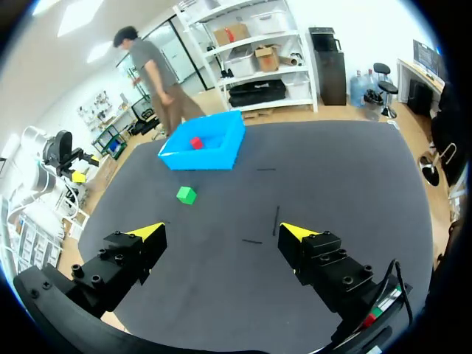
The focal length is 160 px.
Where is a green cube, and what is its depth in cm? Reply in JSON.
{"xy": [187, 195], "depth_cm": 34.8}
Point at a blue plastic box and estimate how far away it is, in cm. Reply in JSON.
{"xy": [220, 132], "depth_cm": 49.7}
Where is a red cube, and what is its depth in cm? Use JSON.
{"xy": [195, 141], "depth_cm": 47.0}
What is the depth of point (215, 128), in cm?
49.1
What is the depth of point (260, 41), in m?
1.304
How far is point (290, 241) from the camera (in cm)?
9.2
